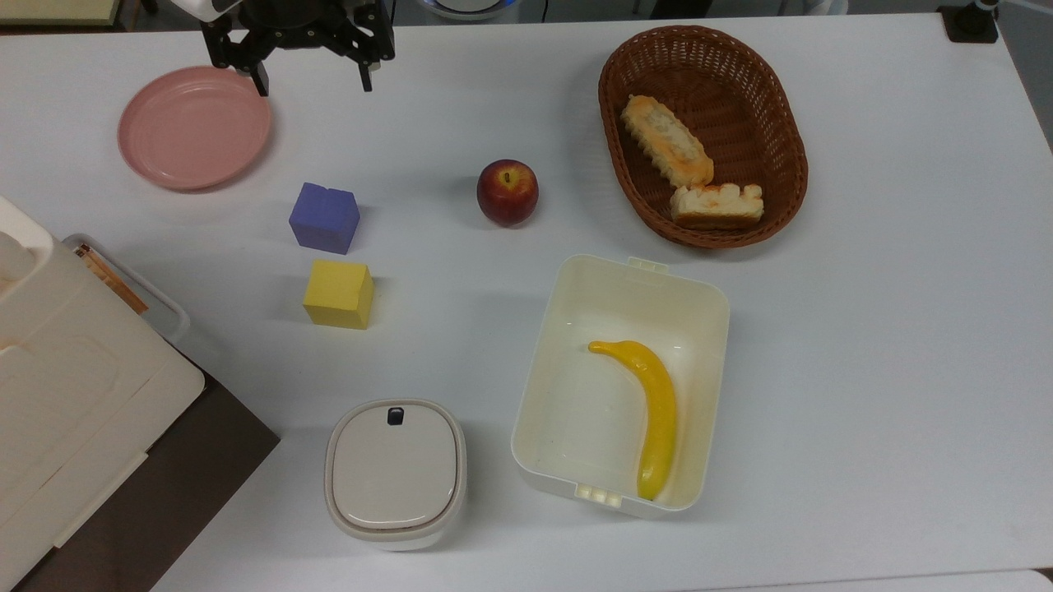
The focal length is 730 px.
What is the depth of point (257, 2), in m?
0.532
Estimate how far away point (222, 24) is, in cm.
58.8
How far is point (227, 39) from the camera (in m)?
0.622
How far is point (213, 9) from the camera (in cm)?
48.1
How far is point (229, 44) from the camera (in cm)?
62.3
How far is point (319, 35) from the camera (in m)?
0.591
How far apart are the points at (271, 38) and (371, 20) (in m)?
0.081
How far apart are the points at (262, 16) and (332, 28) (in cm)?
6.6
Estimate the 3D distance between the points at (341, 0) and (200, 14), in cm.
14.2
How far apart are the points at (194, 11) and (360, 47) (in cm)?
18.3
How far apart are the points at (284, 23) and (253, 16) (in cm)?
2.3
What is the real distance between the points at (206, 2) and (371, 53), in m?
0.178
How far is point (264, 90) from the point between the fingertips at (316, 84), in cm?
4.6
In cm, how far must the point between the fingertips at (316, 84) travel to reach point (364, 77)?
5.2
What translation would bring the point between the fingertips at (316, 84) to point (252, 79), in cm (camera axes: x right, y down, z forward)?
-5.0, 0.3, -2.5
